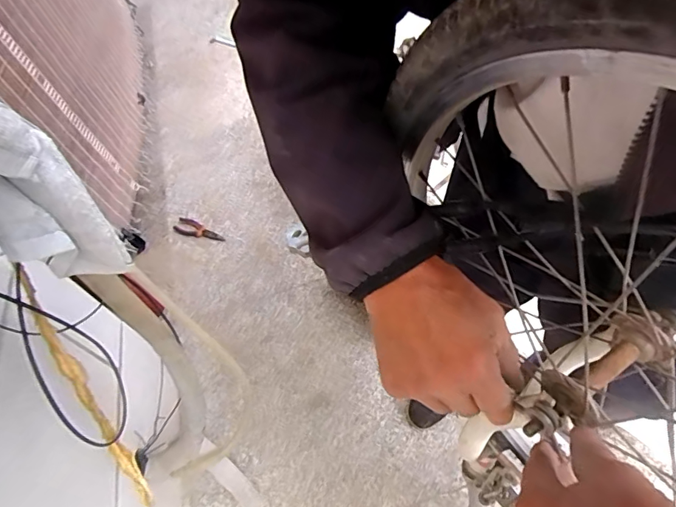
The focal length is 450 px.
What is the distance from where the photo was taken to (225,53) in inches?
84.60

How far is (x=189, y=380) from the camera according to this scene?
2.637ft

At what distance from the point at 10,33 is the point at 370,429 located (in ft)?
4.27

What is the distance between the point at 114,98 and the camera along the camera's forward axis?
162.2 cm

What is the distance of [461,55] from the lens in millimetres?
231

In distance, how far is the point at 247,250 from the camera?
1438 millimetres

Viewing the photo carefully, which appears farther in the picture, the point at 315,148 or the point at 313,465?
the point at 313,465

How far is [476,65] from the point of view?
9.07 inches

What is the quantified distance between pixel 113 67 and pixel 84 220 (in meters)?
1.49

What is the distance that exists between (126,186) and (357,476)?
3.819 feet

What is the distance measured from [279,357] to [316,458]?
0.28m

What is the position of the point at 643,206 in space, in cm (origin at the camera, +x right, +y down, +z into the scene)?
(15.4, -2.3, 22.1)

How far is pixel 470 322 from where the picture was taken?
27.3 centimetres

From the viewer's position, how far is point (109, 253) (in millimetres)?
545

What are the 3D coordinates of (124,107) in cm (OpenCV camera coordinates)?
(-78.4, -53.6, 168.2)

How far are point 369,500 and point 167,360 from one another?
0.55 metres

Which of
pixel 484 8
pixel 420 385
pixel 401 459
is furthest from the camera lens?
pixel 401 459

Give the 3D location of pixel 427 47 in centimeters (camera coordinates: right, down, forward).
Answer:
(5.0, -11.6, 25.2)

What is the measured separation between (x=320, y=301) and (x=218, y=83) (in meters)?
1.21

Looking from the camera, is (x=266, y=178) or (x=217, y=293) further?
(x=266, y=178)

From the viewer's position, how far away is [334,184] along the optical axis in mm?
282

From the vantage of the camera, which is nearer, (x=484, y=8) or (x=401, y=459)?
(x=484, y=8)

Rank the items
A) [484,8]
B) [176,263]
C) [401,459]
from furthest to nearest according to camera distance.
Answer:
1. [176,263]
2. [401,459]
3. [484,8]
